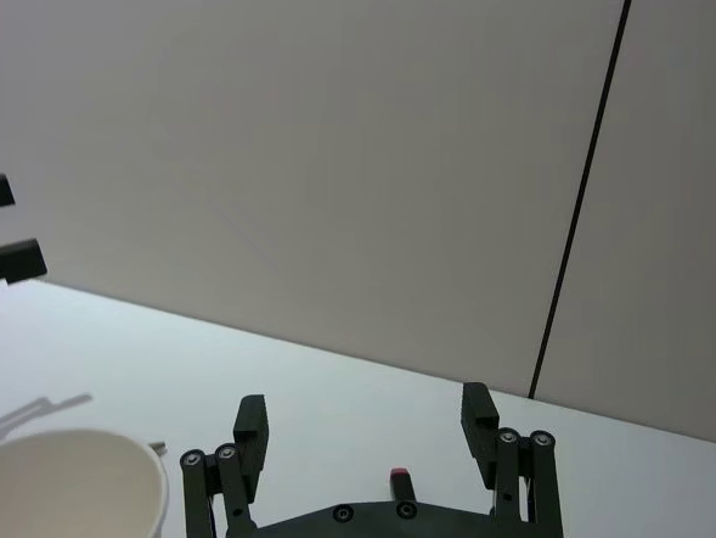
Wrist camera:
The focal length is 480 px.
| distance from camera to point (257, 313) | 482 millimeters. |
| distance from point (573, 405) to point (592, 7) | 300 millimeters. |
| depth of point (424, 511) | 103 millimeters. |
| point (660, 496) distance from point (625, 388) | 82 millimeters. |
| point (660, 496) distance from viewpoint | 324 millimeters. |
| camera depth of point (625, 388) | 382 millimeters. |
